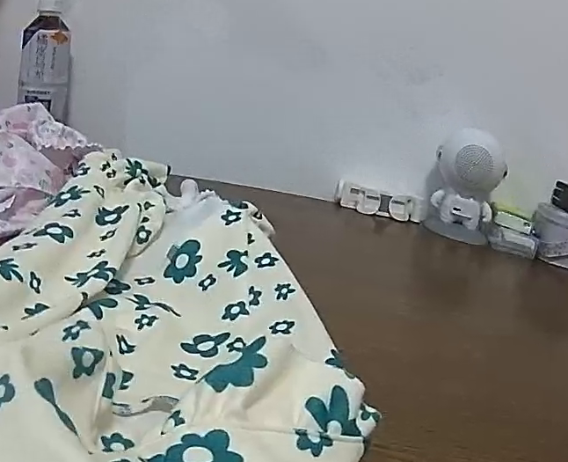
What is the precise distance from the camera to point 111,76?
0.82 m

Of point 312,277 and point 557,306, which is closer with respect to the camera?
point 312,277

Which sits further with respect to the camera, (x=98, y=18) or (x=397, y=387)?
(x=98, y=18)

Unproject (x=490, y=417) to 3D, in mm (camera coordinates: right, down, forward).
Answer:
(124, 103, 367)

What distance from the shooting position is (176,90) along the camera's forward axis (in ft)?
2.71

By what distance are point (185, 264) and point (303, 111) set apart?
435 millimetres

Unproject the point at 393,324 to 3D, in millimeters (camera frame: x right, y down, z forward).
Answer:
(81, 65, 479)

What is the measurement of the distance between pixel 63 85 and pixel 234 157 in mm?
232

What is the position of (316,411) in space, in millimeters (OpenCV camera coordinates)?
(14, 69, 252)

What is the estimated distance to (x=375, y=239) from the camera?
0.69m

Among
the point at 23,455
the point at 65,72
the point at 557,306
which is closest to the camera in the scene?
the point at 23,455

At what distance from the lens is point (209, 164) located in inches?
33.32

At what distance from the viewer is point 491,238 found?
30.89 inches

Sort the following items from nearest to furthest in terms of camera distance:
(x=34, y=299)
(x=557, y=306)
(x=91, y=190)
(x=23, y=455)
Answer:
1. (x=23, y=455)
2. (x=34, y=299)
3. (x=91, y=190)
4. (x=557, y=306)

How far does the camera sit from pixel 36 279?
379mm

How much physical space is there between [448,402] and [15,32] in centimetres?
72.4

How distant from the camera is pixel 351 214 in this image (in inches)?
31.23

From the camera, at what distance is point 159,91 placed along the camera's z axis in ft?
2.71

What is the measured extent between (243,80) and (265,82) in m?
0.03

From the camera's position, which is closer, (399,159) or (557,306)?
(557,306)

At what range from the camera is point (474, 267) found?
68.0 cm

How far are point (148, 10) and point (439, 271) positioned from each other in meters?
0.48

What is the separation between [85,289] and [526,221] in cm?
57.8
